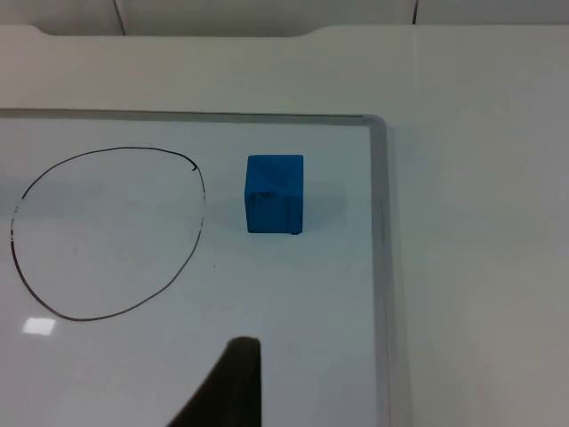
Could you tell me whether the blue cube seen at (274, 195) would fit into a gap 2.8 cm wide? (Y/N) N
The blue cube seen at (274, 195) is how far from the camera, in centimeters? About 44.7 cm
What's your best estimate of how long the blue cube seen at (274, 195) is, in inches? About 2.7 in
